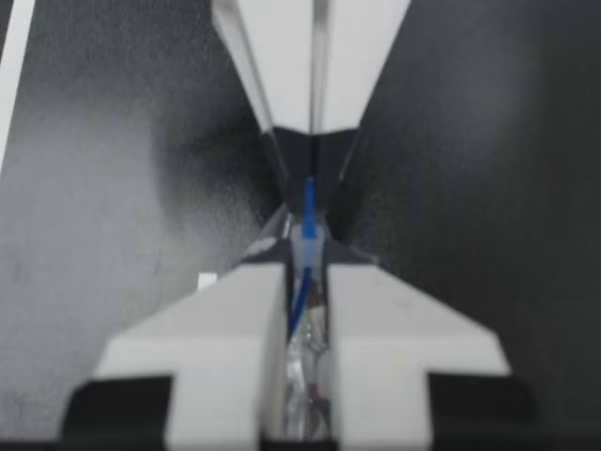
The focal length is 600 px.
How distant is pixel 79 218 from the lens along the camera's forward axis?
0.828 feet

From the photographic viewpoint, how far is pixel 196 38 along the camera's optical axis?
0.273m

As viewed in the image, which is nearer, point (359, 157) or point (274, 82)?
point (274, 82)

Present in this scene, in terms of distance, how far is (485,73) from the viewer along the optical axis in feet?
0.945

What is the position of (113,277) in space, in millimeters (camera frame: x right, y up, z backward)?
(-77, -18, -250)

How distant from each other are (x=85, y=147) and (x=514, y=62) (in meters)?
0.205

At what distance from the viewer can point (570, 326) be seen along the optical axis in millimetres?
273

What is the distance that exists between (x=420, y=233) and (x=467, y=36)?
102 millimetres

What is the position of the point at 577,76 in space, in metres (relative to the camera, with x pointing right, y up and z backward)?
(0.138, 0.078, -0.295)

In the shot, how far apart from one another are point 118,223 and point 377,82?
0.134 m

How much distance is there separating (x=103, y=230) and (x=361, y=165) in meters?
0.116

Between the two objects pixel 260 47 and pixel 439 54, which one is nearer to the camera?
pixel 260 47

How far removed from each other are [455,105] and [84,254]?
0.181 meters

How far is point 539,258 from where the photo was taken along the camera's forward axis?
276 mm

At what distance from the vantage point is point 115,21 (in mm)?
269

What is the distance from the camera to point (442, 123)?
28.1 centimetres

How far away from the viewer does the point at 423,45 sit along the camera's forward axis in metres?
0.286

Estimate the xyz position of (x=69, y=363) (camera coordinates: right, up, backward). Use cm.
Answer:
(-9.2, -5.2, -24.2)

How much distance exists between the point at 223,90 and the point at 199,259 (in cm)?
7.7

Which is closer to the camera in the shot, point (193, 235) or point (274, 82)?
point (274, 82)

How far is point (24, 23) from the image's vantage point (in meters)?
0.263
